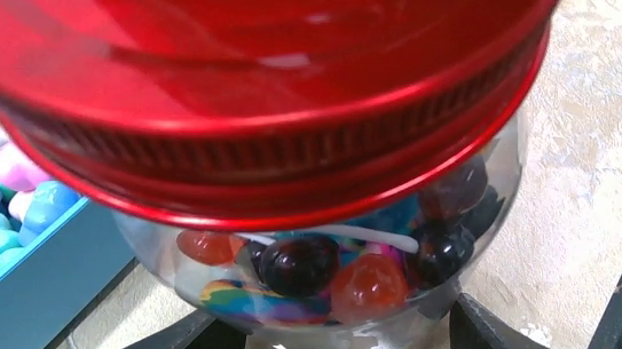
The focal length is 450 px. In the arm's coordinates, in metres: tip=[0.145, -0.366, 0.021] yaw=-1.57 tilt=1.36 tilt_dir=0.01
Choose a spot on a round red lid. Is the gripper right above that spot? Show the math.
Round red lid: at (212, 89)
Going straight down, the gripper lands at: (349, 303)
Gap right in the picture ≈ -0.008 m
Gap up in the picture ≈ -0.020 m, ignoring height (the point only appears above the landing spot because of the viewpoint)
Picture right, in the arm's axes = (cos(yaw), sin(yaw)) = (cos(-1.57), sin(-1.57)) = (0.001, -1.000)
Picture up, in the arm's axes = (-sin(yaw), cos(yaw)) = (1.000, 0.001)
Move = gap right · picture right + gap up · picture up = -0.008 · (0.001, -1.000) + (-0.020) · (1.000, 0.001) = (-0.020, 0.008) m
New position = tip + move = (0.145, -0.366) + (-0.020, 0.008) = (0.125, -0.358) m
Length of the move = √((-0.020)² + 0.008²) = 0.022 m
Lined up (within 0.02 m)? 0.022 ≥ 0.02, so no
